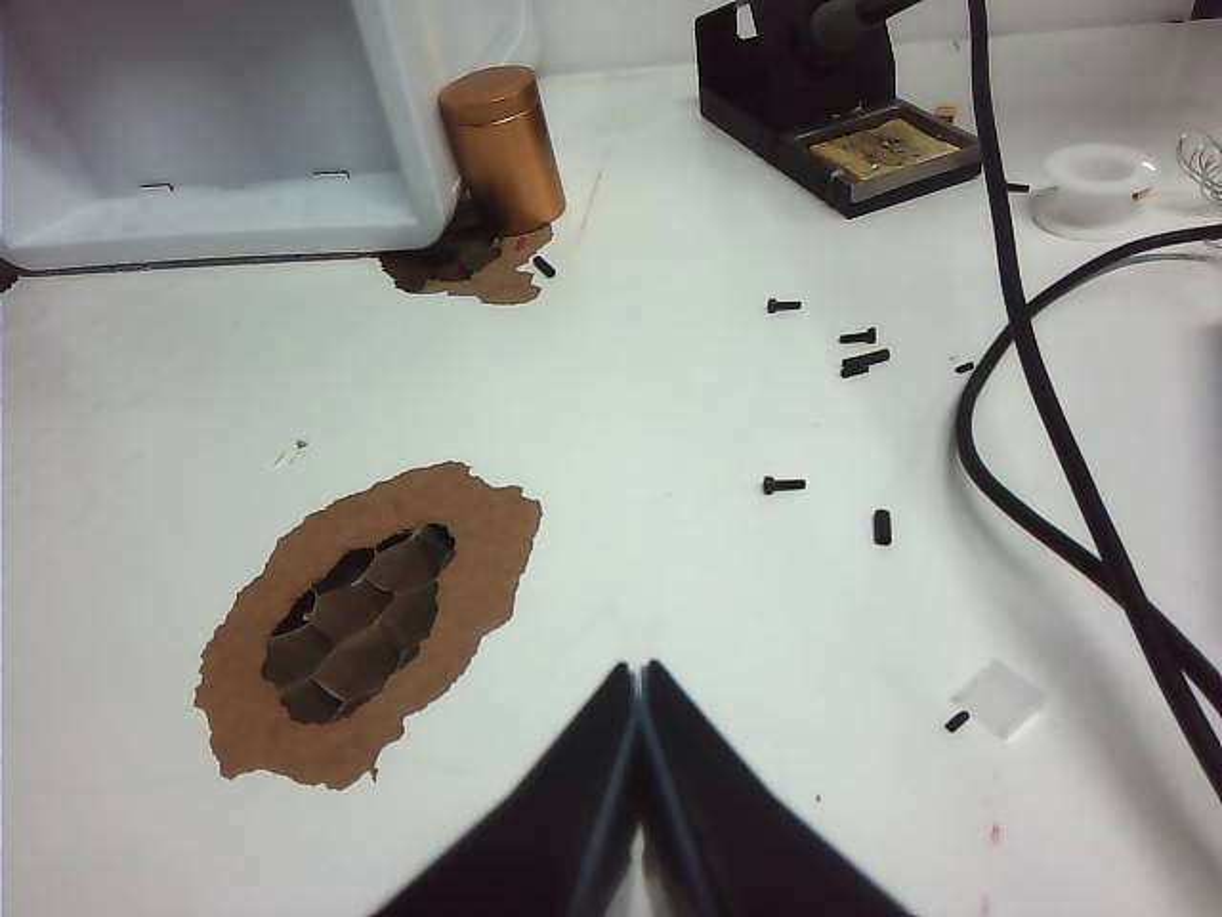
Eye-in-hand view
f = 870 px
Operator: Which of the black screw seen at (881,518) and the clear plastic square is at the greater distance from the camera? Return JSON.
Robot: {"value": "black screw"}
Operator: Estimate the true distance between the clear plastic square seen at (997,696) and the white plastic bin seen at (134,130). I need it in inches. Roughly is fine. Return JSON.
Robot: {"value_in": 19}
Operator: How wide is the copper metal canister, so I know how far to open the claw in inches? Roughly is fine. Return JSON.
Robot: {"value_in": 2}
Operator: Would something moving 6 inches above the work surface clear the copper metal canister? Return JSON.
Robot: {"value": true}
